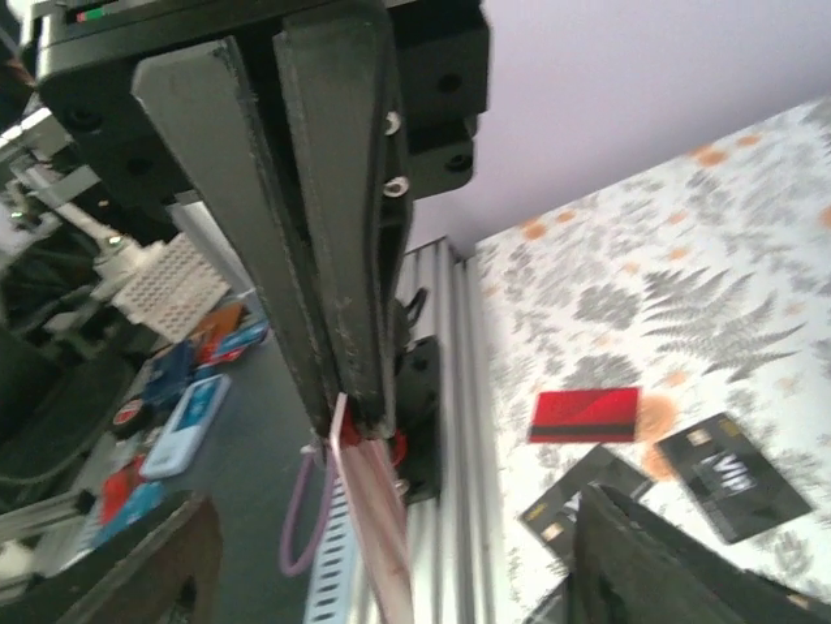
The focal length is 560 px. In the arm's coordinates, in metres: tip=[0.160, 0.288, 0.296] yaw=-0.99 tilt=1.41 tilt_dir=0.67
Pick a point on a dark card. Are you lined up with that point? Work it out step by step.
Dark card: pixel (748, 498)
Spot straight below the gripper: below the picture
Offset right in the picture: about 0.090 m
Offset up in the picture: about 0.161 m
Picture right, in the arm's axes = (cos(yaw), sin(yaw)) = (cos(-0.99), sin(-0.99)) = (0.549, -0.836)
Picture up, in the arm's axes = (-sin(yaw), cos(yaw)) = (0.836, 0.549)
Move = offset right * picture right + offset up * picture up = 0.090 * (0.549, -0.836) + 0.161 * (0.836, 0.549) = (0.184, 0.013) m
Target = tip + move = (0.160, 0.288) + (0.184, 0.013) = (0.344, 0.301) m
Distance to move = sqrt(0.184^2 + 0.013^2) = 0.184 m
Lined up (within 0.02 m)? 0.184 >= 0.02, so no
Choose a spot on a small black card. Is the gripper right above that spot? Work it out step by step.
Small black card: pixel (602, 468)
Spot straight below the gripper: below the picture
Offset right in the picture: about 0.013 m
Offset up in the picture: about 0.214 m
Picture right, in the arm's axes = (cos(yaw), sin(yaw)) = (cos(-0.99), sin(-0.99)) = (0.549, -0.836)
Picture up, in the arm's axes = (-sin(yaw), cos(yaw)) = (0.836, 0.549)
Move = offset right * picture right + offset up * picture up = 0.013 * (0.549, -0.836) + 0.214 * (0.836, 0.549) = (0.186, 0.107) m
Target = tip + move = (0.160, 0.288) + (0.186, 0.107) = (0.346, 0.395) m
Distance to move = sqrt(0.186^2 + 0.107^2) = 0.215 m
Lined up (within 0.02 m)? 0.215 >= 0.02, so no
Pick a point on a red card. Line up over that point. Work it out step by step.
Red card: pixel (590, 416)
Spot straight below the gripper: below the picture
Offset right in the picture: about 0.018 m
Offset up in the picture: about 0.263 m
Picture right, in the arm's axes = (cos(yaw), sin(yaw)) = (cos(-0.99), sin(-0.99)) = (0.549, -0.836)
Picture up, in the arm's axes = (-sin(yaw), cos(yaw)) = (0.836, 0.549)
Move = offset right * picture right + offset up * picture up = 0.018 * (0.549, -0.836) + 0.263 * (0.836, 0.549) = (0.230, 0.129) m
Target = tip + move = (0.160, 0.288) + (0.230, 0.129) = (0.390, 0.417) m
Distance to move = sqrt(0.230^2 + 0.129^2) = 0.264 m
Lined up to begin with (within 0.02 m)? 0.264 >= 0.02, so no
